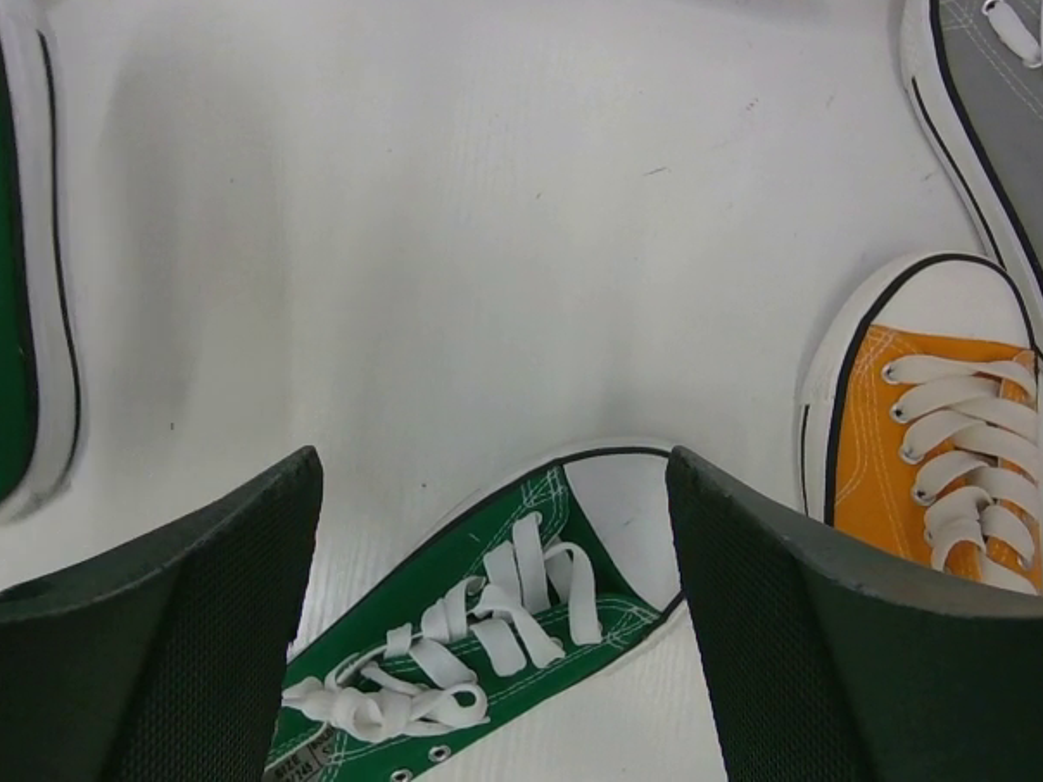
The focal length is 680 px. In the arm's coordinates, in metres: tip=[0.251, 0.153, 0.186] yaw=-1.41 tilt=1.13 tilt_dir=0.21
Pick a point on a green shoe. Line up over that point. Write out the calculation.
Green shoe: pixel (12, 368)
Where the gripper would land: (528, 503)
Error right in the image ≈ -0.159 m
Error up in the image ≈ 0.038 m
Image right, in the arm's axes = (cos(yaw), sin(yaw)) = (cos(-1.41), sin(-1.41)) = (0.160, -0.987)
Image up, in the arm's axes = (-sin(yaw), cos(yaw)) = (0.987, 0.160)
Move = error right × image right + error up × image up = -0.159 × (0.160, -0.987) + 0.038 × (0.987, 0.160) = (0.012, 0.163) m
New position = tip + move = (0.251, 0.153) + (0.012, 0.163) = (0.263, 0.316) m
Distance to move = √(0.012² + 0.163²) = 0.163 m
Lined up before the move (within 0.02 m)? 0.163 ≥ 0.02, so no
